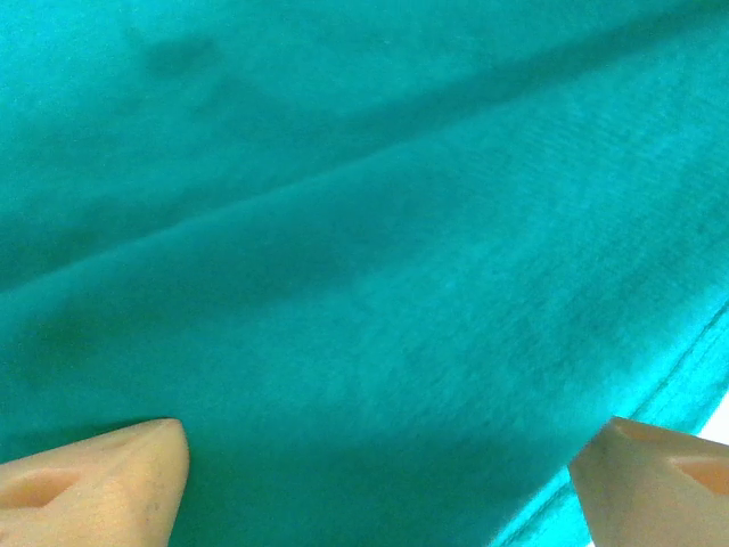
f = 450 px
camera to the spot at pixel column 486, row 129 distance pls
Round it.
Looks like 11 cm.

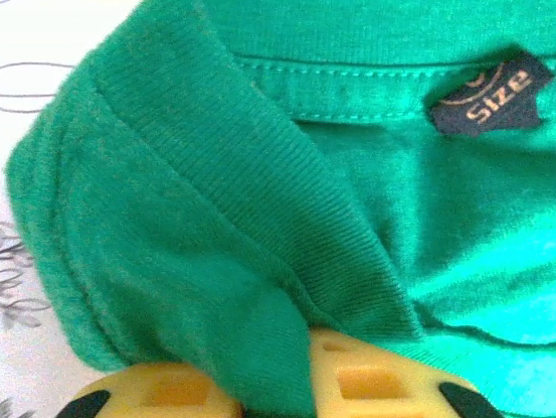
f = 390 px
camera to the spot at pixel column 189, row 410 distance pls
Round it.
Looks like 6 cm.

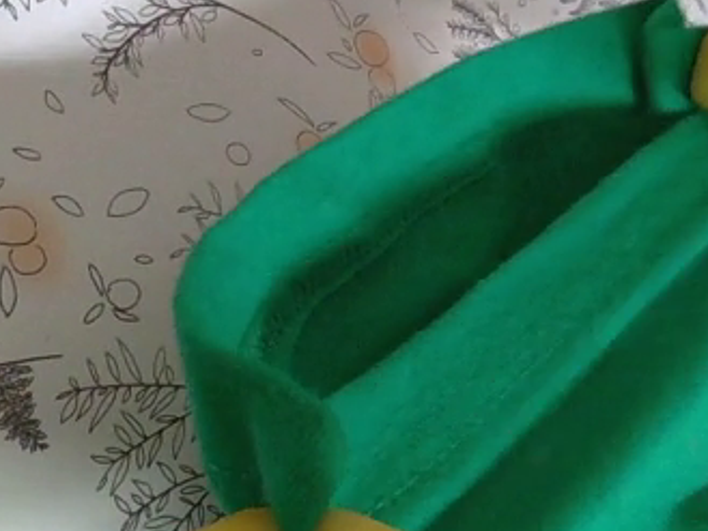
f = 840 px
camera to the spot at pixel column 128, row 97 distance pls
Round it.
Looks like 17 cm.

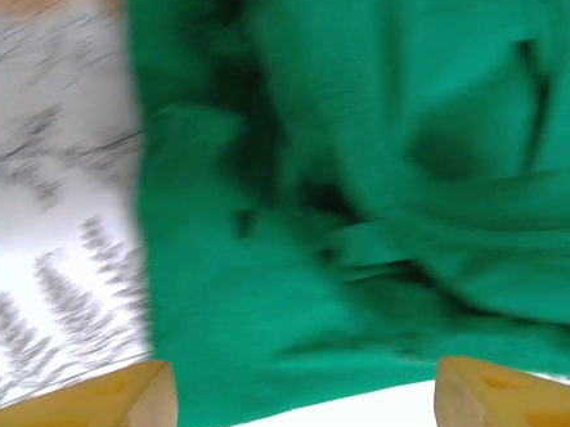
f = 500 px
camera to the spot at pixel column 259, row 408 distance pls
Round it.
Looks like 19 cm.

